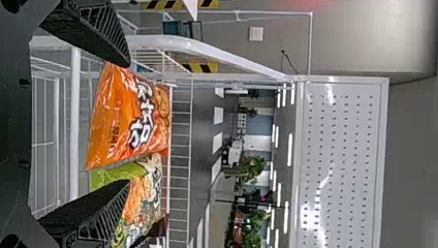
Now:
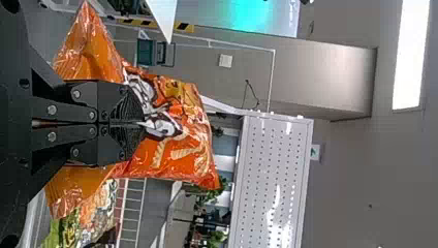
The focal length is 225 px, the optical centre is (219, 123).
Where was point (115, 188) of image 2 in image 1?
[158, 177]
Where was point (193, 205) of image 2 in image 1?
[233, 186]
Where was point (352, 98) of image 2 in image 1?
[410, 57]
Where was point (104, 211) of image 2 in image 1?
[150, 203]
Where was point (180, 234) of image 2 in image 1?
[223, 214]
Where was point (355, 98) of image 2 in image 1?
[414, 57]
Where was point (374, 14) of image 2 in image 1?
out of view
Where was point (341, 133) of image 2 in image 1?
[395, 100]
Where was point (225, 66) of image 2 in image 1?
[256, 40]
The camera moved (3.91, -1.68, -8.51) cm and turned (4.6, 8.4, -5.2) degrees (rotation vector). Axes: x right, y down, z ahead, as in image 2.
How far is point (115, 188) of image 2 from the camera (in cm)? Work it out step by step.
Match in image 1: (158, 177)
Lens distortion: small
Without the rotation = (158, 177) rotated by (-4.6, -8.4, 5.2) degrees = (113, 192)
Shift in y = 192 - 188 = 4 px, too small to triangulate
Depth by eye: about 53.2 cm
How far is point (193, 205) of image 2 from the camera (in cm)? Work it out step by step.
Match in image 1: (233, 186)
Lens distortion: small
Without the rotation = (233, 186) rotated by (-4.6, -8.4, 5.2) degrees = (193, 206)
Shift in y = 206 - 205 = 1 px, too small to triangulate
Depth by eye: about 708.9 cm
